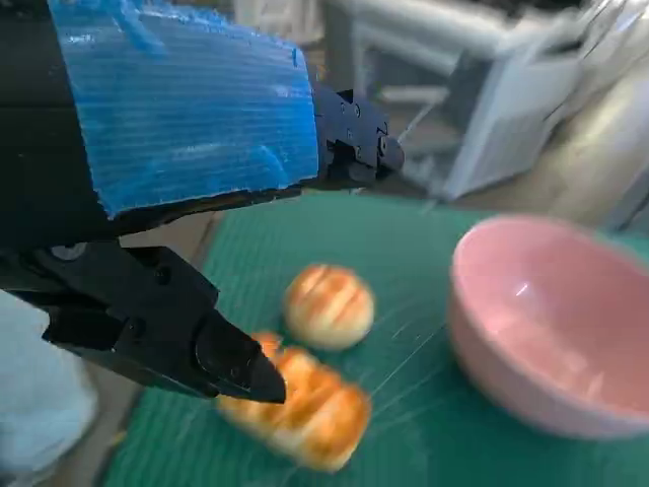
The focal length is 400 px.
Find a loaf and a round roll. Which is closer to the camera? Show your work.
Loaf: at (305, 407), depth: about 25.3 cm
Round roll: at (327, 305), depth: about 32.0 cm
Comparison: 25.3 < 32.0
Answer: loaf
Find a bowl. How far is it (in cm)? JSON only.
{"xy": [553, 320], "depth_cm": 38.8}
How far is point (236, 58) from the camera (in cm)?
6.3
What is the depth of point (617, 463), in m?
0.304
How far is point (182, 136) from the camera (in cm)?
5.9
